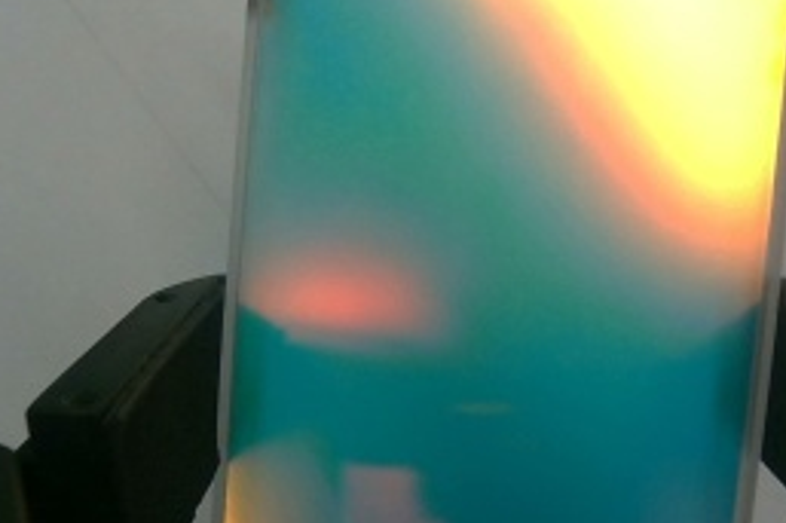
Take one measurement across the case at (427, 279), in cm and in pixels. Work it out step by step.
True size ≈ 6.7 cm
Edge pixels: (231, 275), (779, 287)
Apparent size = √((779 - 231)² + (287 - 275)²) = 548 px
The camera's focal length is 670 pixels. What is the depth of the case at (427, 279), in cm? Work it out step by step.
Depth = focal length × true size / apparent size = 670 × 6.7 / 548 = 8.2 cm
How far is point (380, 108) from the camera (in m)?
0.078
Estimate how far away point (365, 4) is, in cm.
7.8
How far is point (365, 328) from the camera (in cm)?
8.0
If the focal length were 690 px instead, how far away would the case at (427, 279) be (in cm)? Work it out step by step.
Depth = focal length × true size / apparent size = 690 × 6.7 / 548 = 8.4 cm
